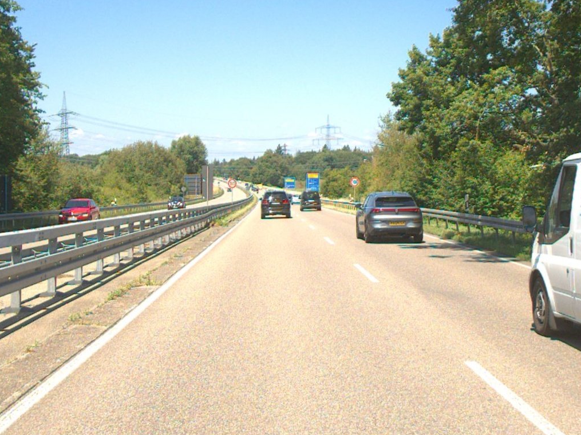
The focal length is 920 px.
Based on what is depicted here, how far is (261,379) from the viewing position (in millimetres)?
7739

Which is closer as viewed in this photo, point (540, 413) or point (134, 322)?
point (540, 413)

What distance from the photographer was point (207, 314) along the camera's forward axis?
11.8 m

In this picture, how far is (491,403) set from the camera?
679 cm

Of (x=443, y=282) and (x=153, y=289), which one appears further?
(x=443, y=282)

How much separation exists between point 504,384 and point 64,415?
3.44 m

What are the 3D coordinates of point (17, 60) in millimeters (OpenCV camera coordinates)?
(-13533, -7431, 45721)

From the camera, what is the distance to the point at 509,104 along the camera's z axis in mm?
54194

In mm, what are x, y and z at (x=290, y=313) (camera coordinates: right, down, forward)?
(4, 1177, 11917)

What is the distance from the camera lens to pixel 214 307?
12.6 m

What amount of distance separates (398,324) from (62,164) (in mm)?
67130

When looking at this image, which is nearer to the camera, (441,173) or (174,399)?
(174,399)

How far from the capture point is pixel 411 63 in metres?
55.7

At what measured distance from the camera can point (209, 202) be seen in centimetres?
5131

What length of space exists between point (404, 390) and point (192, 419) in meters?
1.86

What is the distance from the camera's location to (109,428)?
19.9 feet

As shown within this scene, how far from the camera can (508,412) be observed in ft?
21.5

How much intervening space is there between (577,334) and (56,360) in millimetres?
5076

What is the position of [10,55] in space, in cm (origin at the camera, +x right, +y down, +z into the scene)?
(-1254, -691, 4129)

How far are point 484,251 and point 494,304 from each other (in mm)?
11412

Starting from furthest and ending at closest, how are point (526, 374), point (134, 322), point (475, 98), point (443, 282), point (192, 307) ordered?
point (475, 98), point (443, 282), point (192, 307), point (134, 322), point (526, 374)

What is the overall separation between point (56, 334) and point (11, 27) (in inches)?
1525

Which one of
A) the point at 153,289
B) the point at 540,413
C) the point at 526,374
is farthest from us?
the point at 153,289
